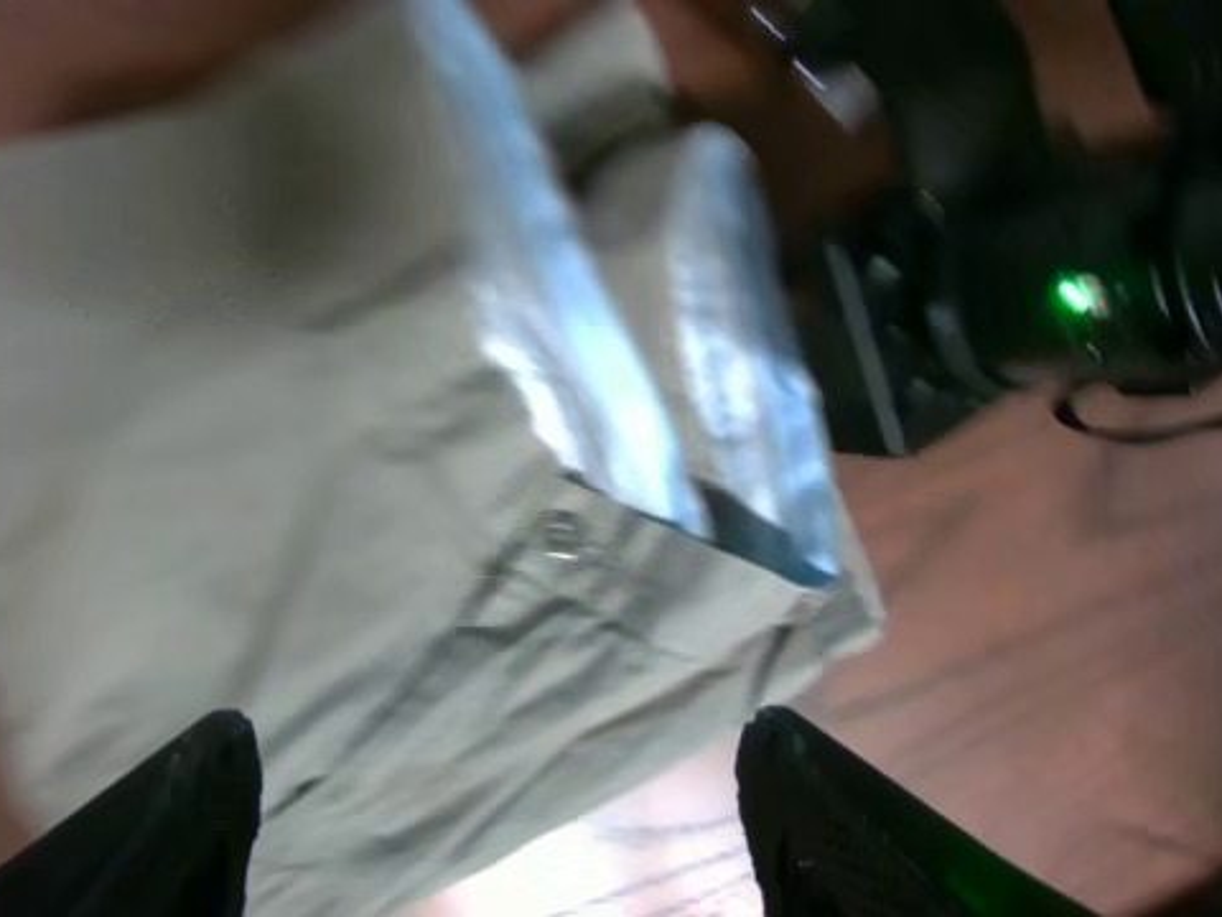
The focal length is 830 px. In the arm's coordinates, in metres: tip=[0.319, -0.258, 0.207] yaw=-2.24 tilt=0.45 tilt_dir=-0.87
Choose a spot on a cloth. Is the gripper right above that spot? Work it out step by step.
Cloth: at (250, 513)
Where the gripper would land: (447, 553)
Error right in the image ≈ -0.060 m
Error up in the image ≈ 0.013 m
Image right, in the arm's axes = (cos(yaw), sin(yaw)) = (cos(-2.24), sin(-2.24)) = (-0.620, -0.784)
Image up, in the arm's axes = (-sin(yaw), cos(yaw)) = (0.784, -0.620)
Move = error right · image right + error up · image up = -0.060 · (-0.620, -0.784) + 0.013 · (0.784, -0.620) = (0.047, 0.039) m
Goal = tip + move = (0.319, -0.258) + (0.047, 0.039) = (0.366, -0.219) m
Distance to move = √(0.047² + 0.039²) = 0.061 m
Lined up (within 0.02 m)? 0.061 ≥ 0.02, so no
